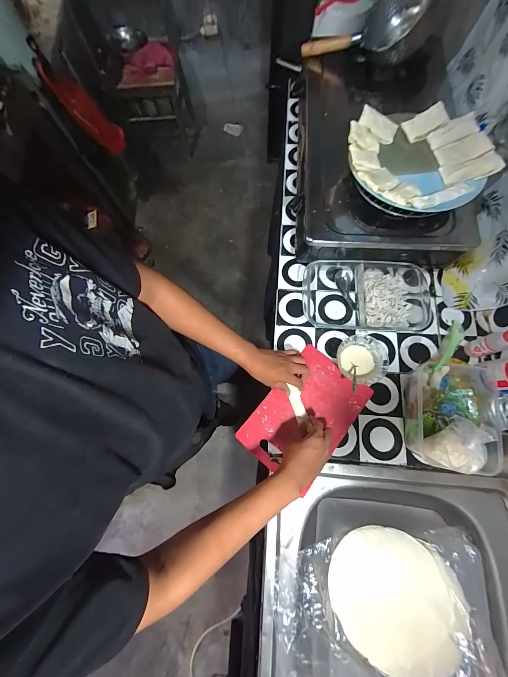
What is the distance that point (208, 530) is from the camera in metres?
0.365

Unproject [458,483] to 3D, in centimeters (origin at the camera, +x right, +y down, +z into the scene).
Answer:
(41.9, 29.8, 51.0)

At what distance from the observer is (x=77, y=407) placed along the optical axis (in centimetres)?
22.1

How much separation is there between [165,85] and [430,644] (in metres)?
2.303

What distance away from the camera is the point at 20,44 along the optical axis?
0.836 meters

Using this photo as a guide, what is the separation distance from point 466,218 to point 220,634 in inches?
74.16

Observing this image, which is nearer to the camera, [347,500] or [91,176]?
[347,500]

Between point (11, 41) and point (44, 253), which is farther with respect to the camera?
point (11, 41)

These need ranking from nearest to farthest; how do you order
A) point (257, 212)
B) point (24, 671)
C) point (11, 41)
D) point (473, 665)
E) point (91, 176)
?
point (24, 671)
point (473, 665)
point (11, 41)
point (91, 176)
point (257, 212)

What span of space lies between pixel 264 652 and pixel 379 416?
48.7 centimetres

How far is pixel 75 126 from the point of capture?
109.3 centimetres

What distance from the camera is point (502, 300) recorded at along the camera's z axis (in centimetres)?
57.8

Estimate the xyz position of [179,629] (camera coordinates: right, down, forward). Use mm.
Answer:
(-340, 1334, 1141)

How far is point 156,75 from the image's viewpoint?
1.344 m

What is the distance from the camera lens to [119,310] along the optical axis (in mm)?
304

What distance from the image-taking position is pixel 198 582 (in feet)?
1.078

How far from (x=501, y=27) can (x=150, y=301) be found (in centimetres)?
115.1

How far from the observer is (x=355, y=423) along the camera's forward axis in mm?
562

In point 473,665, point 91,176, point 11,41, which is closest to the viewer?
point 473,665

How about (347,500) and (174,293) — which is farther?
(347,500)

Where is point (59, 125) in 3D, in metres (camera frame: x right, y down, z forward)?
(-0.839, -0.918, 1.075)

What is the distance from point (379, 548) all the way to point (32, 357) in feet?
1.991

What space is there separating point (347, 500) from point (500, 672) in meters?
0.289
